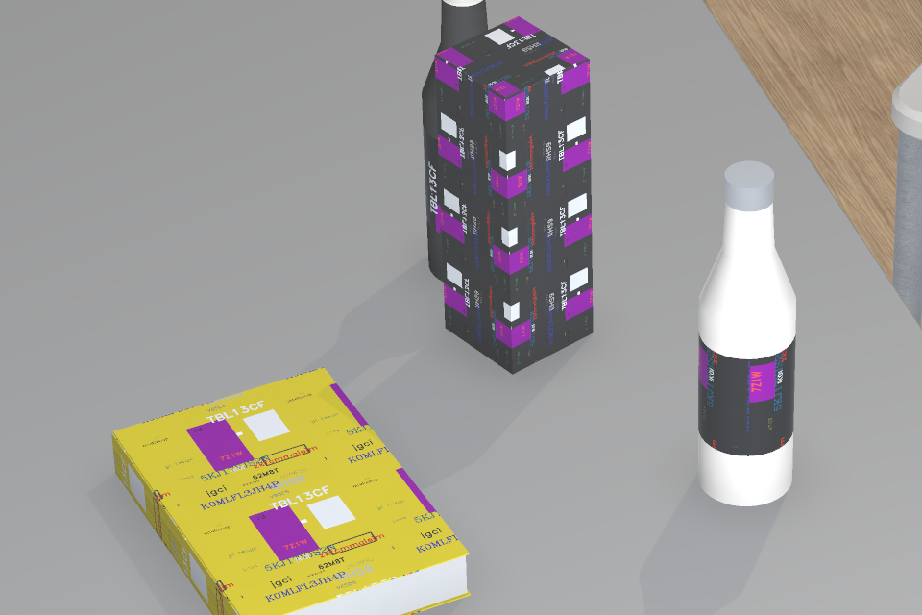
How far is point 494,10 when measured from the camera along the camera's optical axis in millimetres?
3074

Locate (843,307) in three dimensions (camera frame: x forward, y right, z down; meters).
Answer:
(2.750, 0.257, 0.000)

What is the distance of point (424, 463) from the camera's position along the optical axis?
262.4cm

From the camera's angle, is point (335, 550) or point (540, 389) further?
point (540, 389)

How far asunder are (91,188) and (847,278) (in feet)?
1.771

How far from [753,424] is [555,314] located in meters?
0.210

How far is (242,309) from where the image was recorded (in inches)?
108.97

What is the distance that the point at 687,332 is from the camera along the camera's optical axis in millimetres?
2732

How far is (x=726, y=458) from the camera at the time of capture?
2560 millimetres

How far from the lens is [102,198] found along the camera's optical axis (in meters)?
2.883

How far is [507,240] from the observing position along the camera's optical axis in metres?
2.637

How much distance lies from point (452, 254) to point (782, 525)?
30.0 centimetres

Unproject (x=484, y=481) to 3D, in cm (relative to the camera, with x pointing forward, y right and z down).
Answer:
(260.6, 1.5, 11.1)

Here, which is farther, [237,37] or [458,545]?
[237,37]

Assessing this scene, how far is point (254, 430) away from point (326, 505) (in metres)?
0.093

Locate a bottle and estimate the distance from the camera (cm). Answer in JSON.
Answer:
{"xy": [746, 352], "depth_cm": 250.8}

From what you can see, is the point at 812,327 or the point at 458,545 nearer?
the point at 458,545

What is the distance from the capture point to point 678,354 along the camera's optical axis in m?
2.712
